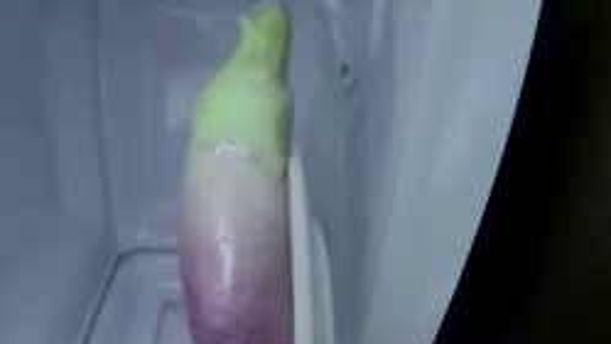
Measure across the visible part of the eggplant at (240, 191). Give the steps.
Actual size ~ 3.3 cm
Edges: (185, 191), (288, 191)
Size in pixels = 288 - 185 = 103 px
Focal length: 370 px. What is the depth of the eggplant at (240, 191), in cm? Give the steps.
Depth = focal length * actual size / size in pixels = 370 * 3.3 / 103 = 11.9 cm
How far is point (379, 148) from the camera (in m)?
0.109
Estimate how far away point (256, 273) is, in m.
0.115
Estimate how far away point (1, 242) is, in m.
0.171
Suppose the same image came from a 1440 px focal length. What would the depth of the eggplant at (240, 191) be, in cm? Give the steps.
Depth = focal length * actual size / size in pixels = 1440 * 3.3 / 103 = 46.1 cm
